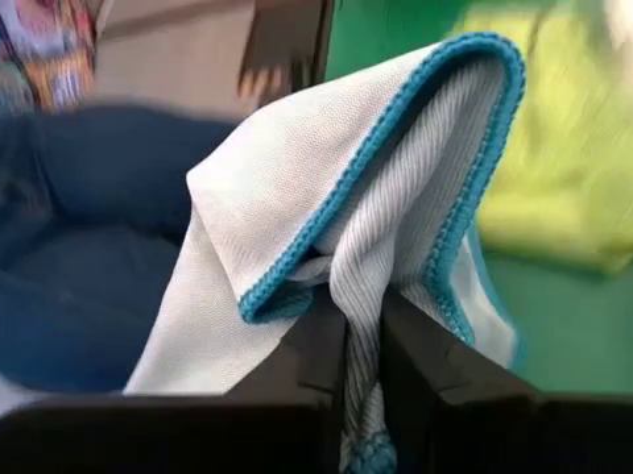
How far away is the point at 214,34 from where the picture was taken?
1.835m

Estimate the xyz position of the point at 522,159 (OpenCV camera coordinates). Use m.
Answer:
(0.119, -0.044, 0.245)

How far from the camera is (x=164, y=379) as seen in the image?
12.7 cm

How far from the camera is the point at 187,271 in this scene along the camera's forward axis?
4.91 inches

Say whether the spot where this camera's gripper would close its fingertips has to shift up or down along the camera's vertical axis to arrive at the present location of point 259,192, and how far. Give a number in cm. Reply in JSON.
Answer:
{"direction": "up", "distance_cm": 3.0}

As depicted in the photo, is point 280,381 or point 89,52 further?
point 89,52

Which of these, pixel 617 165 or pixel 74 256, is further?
pixel 74 256

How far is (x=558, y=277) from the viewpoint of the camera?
0.781 ft

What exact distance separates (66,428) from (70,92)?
2.480 m

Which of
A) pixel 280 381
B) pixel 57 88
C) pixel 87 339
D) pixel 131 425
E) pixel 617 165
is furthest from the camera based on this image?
pixel 57 88

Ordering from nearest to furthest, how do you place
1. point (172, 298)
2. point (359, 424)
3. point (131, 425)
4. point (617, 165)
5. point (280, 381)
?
point (131, 425)
point (280, 381)
point (359, 424)
point (172, 298)
point (617, 165)

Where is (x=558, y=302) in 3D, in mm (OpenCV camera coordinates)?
(133, 36, 234)

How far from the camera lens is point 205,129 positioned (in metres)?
0.561

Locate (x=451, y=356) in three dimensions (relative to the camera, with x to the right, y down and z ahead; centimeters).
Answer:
(2.1, 1.9, 6.8)

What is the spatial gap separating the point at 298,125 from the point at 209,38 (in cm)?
197.6

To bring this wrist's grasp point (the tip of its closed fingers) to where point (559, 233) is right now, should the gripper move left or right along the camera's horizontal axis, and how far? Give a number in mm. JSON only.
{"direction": "right", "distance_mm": 121}

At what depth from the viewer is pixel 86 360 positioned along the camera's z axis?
47.7 centimetres

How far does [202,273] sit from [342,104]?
0.060 metres

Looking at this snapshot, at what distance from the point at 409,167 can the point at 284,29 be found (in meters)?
0.355

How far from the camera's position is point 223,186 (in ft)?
0.352

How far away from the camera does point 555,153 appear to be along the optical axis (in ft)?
0.782

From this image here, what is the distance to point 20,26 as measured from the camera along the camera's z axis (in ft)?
6.256

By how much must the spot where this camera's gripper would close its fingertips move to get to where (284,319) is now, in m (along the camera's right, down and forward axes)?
(-0.019, 0.002, 0.001)

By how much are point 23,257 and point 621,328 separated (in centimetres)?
57.5

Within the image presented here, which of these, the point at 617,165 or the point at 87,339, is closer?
the point at 617,165

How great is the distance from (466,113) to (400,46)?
0.923ft

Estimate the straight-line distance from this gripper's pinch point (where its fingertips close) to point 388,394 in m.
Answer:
0.026
